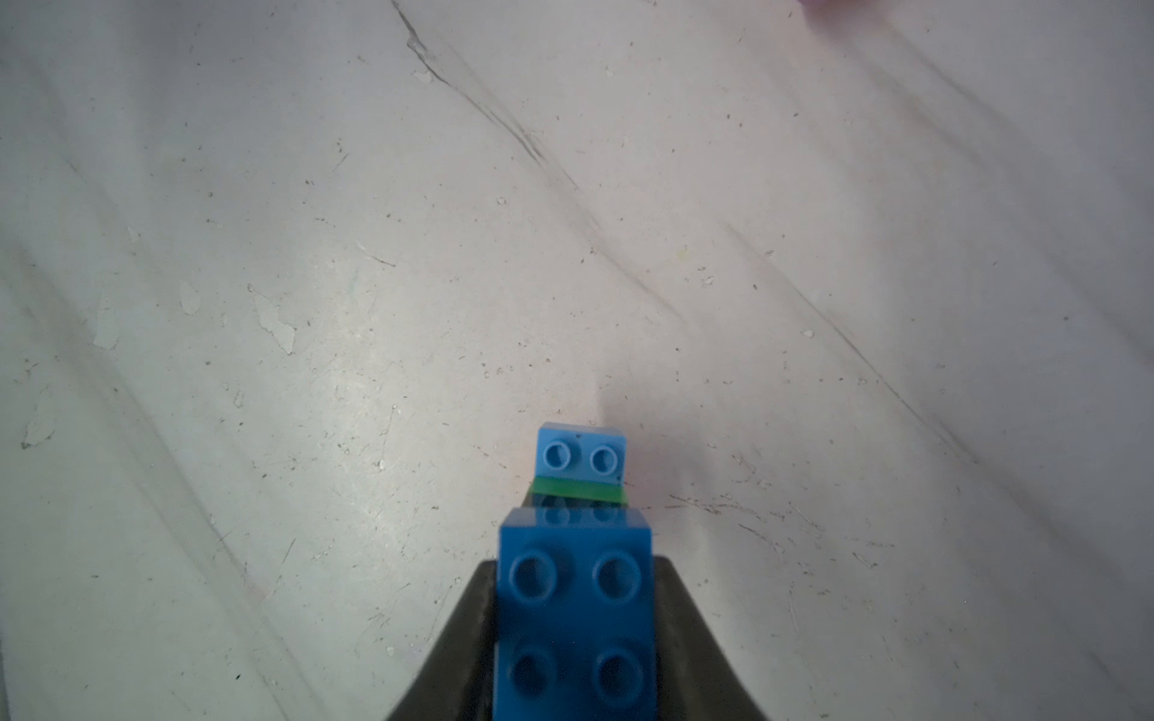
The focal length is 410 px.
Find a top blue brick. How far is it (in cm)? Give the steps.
Pixel: (579, 452)
Edge pixels: (536, 448), (625, 457)
Size in the image = sqrt((625 - 536)^2 + (457 - 448)^2) = 89 px
Actual size ≈ 2.8 cm
Depth = focal length * actual size / size in the image = 410 * 2.8 / 89 = 12.9 cm
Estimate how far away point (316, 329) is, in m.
0.21
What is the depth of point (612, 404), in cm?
20.1
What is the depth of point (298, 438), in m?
0.20
